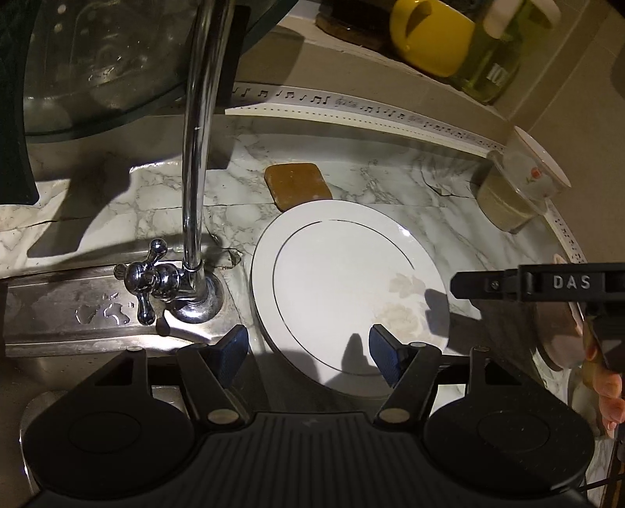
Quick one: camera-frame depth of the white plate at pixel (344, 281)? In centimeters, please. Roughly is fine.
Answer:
21 centimeters
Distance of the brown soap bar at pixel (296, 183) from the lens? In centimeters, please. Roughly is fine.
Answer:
24 centimeters
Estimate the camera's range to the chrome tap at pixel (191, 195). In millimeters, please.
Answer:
110 millimeters
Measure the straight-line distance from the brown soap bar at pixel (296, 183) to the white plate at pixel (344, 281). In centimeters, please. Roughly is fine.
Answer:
9 centimeters
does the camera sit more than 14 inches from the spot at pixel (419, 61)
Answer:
nope
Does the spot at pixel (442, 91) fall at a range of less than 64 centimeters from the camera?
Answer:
yep
